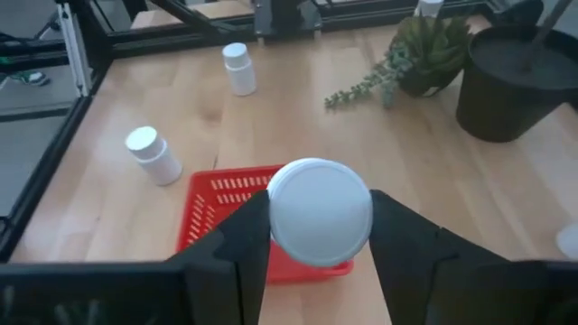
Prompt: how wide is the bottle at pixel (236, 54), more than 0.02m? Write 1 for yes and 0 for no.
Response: 1

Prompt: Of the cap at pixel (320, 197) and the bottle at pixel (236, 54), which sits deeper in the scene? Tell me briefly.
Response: The farther one is the bottle.

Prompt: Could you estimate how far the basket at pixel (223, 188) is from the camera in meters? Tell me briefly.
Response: 0.32m.

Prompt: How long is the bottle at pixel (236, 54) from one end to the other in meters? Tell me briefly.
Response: Around 0.08m, longest side.

